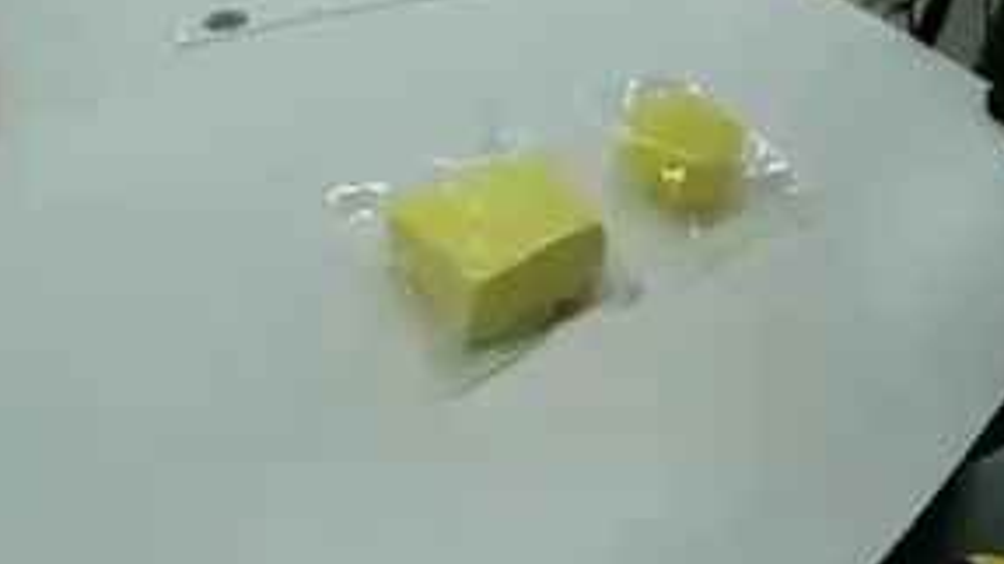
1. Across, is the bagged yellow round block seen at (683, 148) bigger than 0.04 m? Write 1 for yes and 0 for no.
1
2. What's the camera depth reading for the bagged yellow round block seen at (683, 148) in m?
Looking through the camera, the bagged yellow round block seen at (683, 148) is about 0.447 m away.
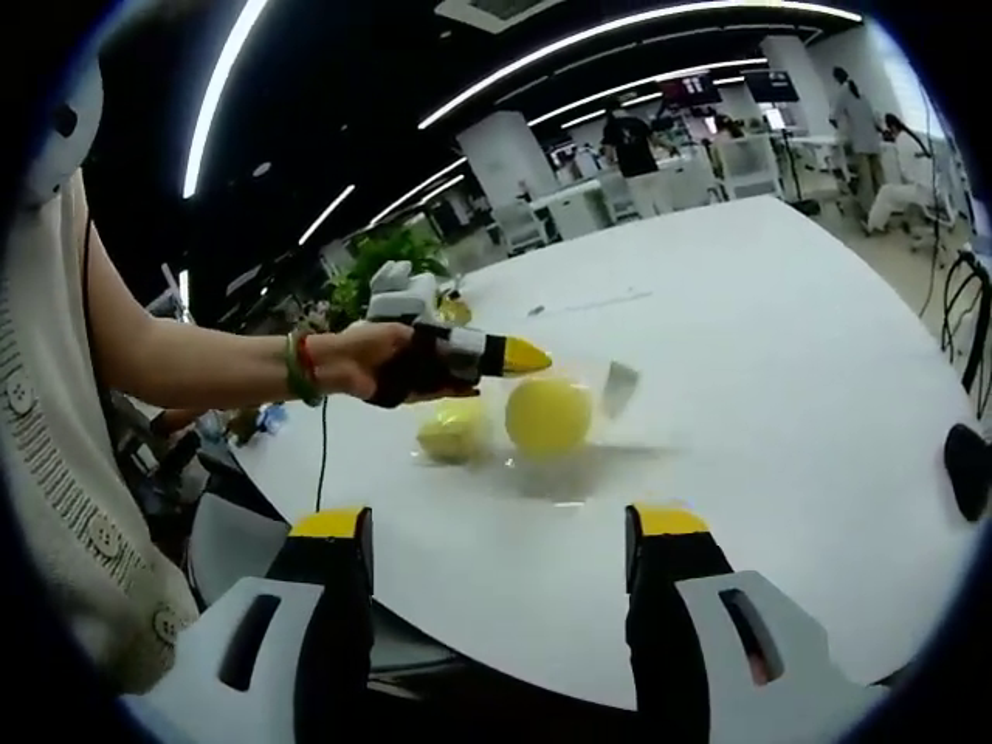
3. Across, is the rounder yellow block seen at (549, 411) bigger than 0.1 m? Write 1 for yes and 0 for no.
0
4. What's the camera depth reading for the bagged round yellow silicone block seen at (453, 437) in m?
Looking through the camera, the bagged round yellow silicone block seen at (453, 437) is about 0.395 m away.
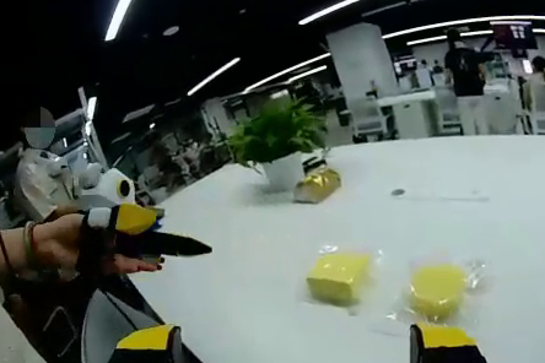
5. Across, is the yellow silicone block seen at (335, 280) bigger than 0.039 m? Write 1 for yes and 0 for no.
1
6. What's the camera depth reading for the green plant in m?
Looking through the camera, the green plant is about 0.880 m away.
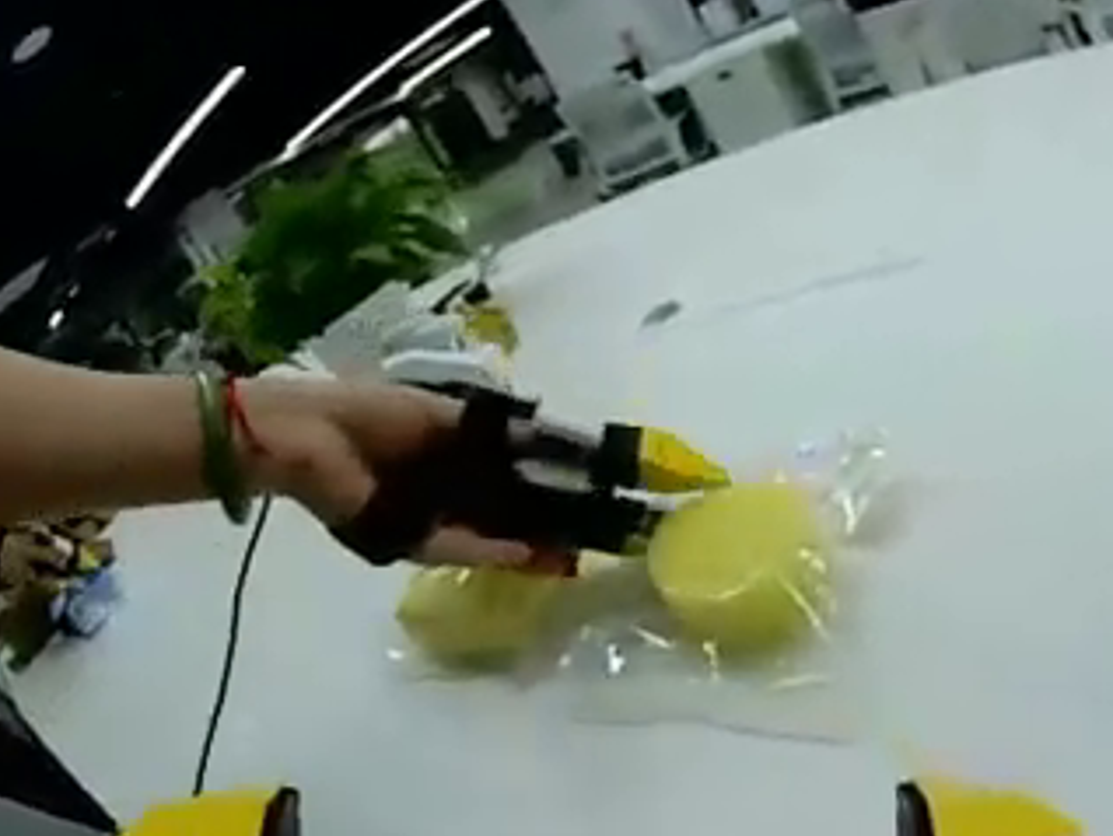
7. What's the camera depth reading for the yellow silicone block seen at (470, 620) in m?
Looking through the camera, the yellow silicone block seen at (470, 620) is about 0.394 m away.
